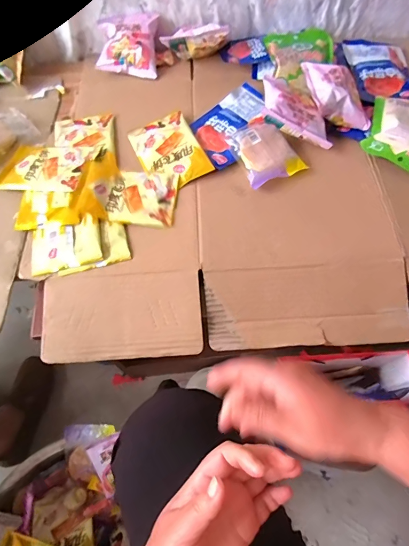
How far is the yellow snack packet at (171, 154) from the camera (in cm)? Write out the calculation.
Opposite edges: (151, 122), (184, 186)
Physical span ≈ 12.0 cm
Span in the image = √((184 − 151)² + (186 − 122)²) = 72 px
Focal length ≈ 360 px
Distance = focal length × physical span / span in the image = 360 × 12.0 / 72 = 60.0 cm
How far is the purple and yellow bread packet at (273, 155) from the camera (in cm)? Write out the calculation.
Opposite edges: (253, 123), (282, 178)
Physical span ≈ 9.8 cm
Span in the image = √((282 − 253)² + (178 − 123)²) = 62 px
Distance = focal length × physical span / span in the image = 360 × 9.8 / 62 = 56.9 cm
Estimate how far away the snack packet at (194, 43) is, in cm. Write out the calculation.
Opposite edges: (160, 42), (229, 31)
Physical span ≈ 13.0 cm
Span in the image = √((229 − 160)² + (42 − 31)²) = 70 px
Distance = focal length × physical span / span in the image = 360 × 13.0 / 70 = 66.9 cm
